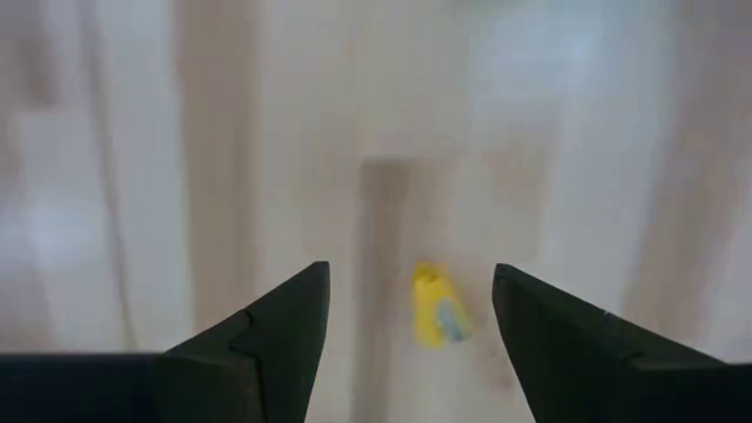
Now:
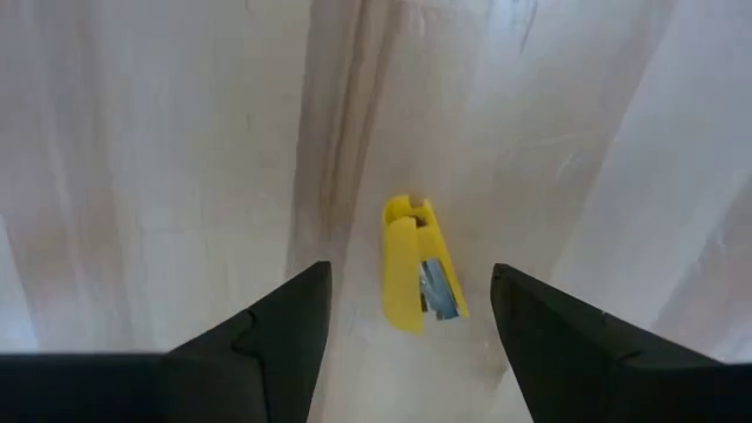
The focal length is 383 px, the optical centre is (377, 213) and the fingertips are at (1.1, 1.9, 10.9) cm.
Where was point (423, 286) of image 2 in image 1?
[437, 315]
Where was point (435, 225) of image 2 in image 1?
[442, 278]
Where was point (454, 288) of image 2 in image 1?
[464, 319]
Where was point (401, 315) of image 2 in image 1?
[426, 340]
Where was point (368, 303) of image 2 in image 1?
[406, 334]
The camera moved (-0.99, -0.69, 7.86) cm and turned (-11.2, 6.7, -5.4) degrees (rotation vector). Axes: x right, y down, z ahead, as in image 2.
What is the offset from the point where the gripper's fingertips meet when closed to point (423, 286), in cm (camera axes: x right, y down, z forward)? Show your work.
Match in image 1: (437, 315)
Lens distortion: small
Without the rotation = (437, 315) rotated by (11.2, -6.7, 5.4) degrees = (384, 240)
Disparity in y = 240 - 286 = -46 px
Pixels from centre = 240 - 213 = 27 px
Depth = (focal length * move down - pixels from centre * move ahead) / disparity = (383 * (-0.69) - 27 * 7.86) / (-46) = (-264.27 - 212.22) / (-46) = -476.49 / (-46) = 10.4 cm
Right of the camera = (x - centre x) * depth / focal length = (423 - 377) * 10.4 / 383 = 1.2 cm
Down from the camera = (y - centre y) * depth / focal length = (286 - 213) * 10.4 / 383 = 2.0 cm
From the fingertips = (right, down, depth) - fingertips = (1.2, 2.0, 10.4) - (1.1, 1.9, 10.9) = (0.1, 0.1, -0.5) cm
Is that point where the fingertips would close? yes
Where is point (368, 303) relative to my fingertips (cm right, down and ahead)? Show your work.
Match in image 1: (406, 334)
Lens distortion: small
Without the rotation = (406, 334) rotated by (11.2, -6.7, 5.4) degrees = (353, 255)
Disparity in y = 255 - 303 = -48 px
Pixels from centre = 255 - 213 = 42 px
Depth = (focal length * move down - pixels from centre * move ahead) / disparity = (383 * (-0.69) - 42 * 7.86) / (-48) = (-264.27 - 330.12) / (-48) = -594.39 / (-48) = 12.4 cm
Right of the camera = (x - centre x) * depth / focal length = (368 - 377) * 12.4 / 383 = -0.3 cm
Down from the camera = (y - centre y) * depth / focal length = (303 - 213) * 12.4 / 383 = 2.9 cm
From the fingertips = (right, down, depth) - fingertips = (-0.3, 2.9, 12.4) - (1.1, 1.9, 10.9) = (-1.4, 1.0, 1.5) cm
Is that point where the fingertips would close? maybe
